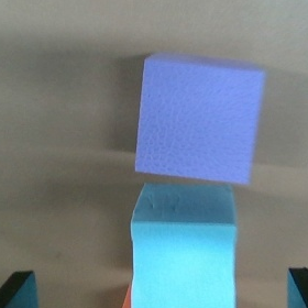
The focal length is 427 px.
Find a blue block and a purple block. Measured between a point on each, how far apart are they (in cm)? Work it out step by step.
Blue block: pixel (183, 264), depth ≈ 22.2 cm
Purple block: pixel (199, 119), depth ≈ 22.1 cm
Offset across the image ≈ 7.6 cm
Depth offset = 22.2 - 22.1 = 0.1 cm
Straight-line distance = sqrt(offset across the image^2 + depth offset^2) = sqrt(7.6^2 + 0.1^2) = 7.6 cm
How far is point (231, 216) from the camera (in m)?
0.227
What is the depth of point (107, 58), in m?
0.274
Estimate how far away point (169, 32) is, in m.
0.268
